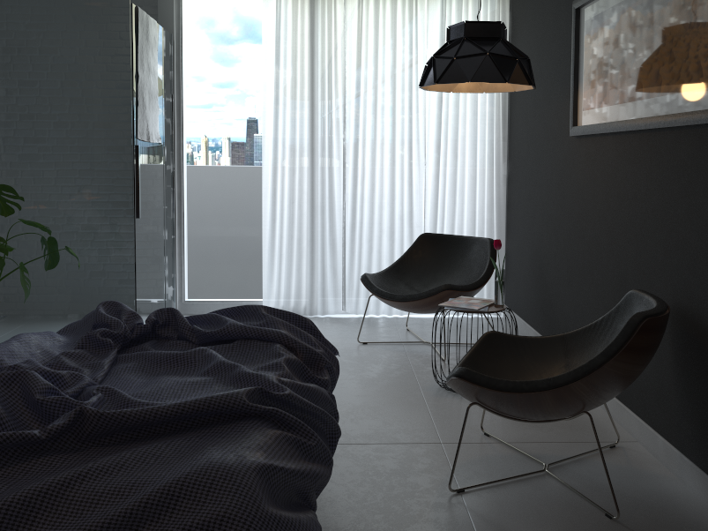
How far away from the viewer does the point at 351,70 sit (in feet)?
18.8

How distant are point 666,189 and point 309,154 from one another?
3.20 metres

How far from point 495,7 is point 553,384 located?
3.80m

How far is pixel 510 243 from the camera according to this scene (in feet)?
18.9

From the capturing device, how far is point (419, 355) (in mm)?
4807

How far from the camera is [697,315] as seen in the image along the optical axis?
2.82 m

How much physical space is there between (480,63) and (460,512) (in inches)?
81.0

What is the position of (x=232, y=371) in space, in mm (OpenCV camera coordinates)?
(-362, 315, 2347)

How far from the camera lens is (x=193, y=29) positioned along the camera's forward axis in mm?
5762

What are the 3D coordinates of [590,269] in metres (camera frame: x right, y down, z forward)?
(1.22, 0.02, 3.99)

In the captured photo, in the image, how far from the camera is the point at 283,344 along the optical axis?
2620 millimetres

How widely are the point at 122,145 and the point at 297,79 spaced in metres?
1.59

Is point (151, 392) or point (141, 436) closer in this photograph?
point (141, 436)

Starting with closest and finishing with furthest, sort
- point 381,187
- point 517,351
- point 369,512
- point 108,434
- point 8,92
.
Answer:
point 108,434, point 369,512, point 517,351, point 8,92, point 381,187

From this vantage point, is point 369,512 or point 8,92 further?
point 8,92

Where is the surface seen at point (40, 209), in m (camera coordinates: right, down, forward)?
(-1.87, -0.34, 4.67)

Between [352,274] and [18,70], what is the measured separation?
267 cm

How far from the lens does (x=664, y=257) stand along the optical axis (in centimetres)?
310

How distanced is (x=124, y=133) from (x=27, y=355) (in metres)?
2.42

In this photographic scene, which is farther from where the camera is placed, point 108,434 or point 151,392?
point 151,392

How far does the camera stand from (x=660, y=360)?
3.15m

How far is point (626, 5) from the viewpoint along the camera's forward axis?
3430 mm

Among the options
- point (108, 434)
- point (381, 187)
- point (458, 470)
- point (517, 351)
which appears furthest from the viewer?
point (381, 187)
